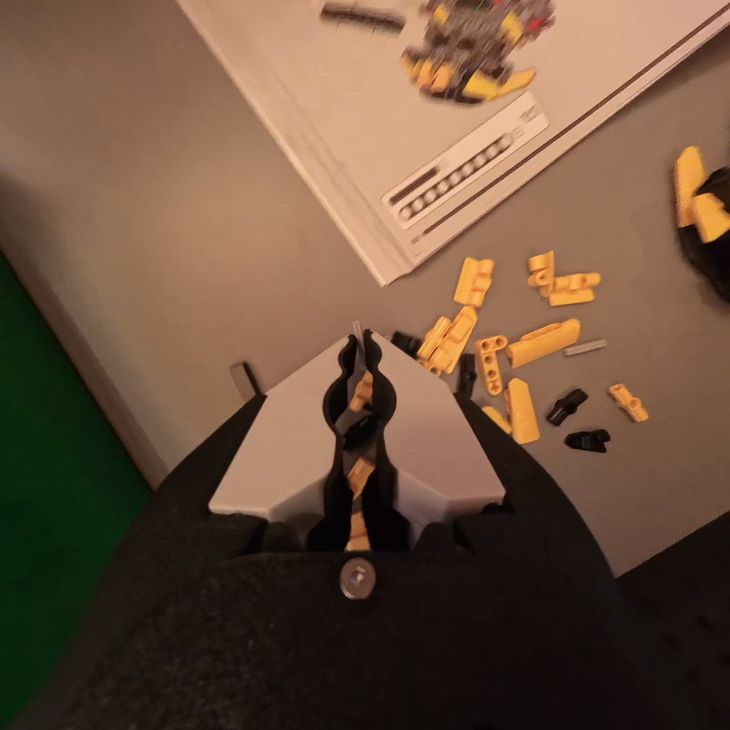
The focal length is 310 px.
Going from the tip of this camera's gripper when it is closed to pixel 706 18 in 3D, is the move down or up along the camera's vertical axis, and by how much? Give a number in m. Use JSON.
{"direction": "up", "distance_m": 0.147}

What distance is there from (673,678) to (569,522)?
0.22m

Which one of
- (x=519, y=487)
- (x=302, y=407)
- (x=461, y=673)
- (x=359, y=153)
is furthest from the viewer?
(x=359, y=153)

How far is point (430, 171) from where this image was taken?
0.16 metres

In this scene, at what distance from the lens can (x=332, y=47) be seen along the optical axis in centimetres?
15.2

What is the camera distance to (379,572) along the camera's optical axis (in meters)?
0.05

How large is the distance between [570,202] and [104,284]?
256 millimetres

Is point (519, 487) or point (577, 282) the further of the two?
point (577, 282)

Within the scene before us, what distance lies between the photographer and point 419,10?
0.498ft

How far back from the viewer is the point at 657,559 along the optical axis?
18.7 centimetres

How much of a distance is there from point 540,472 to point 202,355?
0.542ft

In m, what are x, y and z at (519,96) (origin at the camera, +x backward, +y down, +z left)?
(-0.158, -0.139, -0.080)

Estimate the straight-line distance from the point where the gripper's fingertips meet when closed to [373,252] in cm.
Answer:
4.8

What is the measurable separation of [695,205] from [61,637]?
326 mm

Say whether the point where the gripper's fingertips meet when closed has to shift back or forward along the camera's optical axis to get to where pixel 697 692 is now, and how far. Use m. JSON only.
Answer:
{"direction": "forward", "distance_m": 0.019}

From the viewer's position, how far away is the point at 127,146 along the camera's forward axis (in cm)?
15.6

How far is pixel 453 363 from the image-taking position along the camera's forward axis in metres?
0.17

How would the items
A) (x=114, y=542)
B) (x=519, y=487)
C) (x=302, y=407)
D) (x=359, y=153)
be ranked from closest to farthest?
1. (x=519, y=487)
2. (x=302, y=407)
3. (x=114, y=542)
4. (x=359, y=153)

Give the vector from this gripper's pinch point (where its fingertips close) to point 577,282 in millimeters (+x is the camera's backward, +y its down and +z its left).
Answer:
(-13, -30, -115)

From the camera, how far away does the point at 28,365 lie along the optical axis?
0.14 meters

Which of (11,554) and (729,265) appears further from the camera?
(729,265)

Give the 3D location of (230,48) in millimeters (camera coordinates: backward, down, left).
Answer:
(-151, -156, 66)

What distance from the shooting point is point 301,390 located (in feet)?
0.32

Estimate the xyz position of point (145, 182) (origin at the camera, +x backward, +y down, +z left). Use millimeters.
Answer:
(-158, -94, 113)

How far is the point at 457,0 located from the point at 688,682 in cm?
38.3

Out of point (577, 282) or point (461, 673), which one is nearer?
point (461, 673)
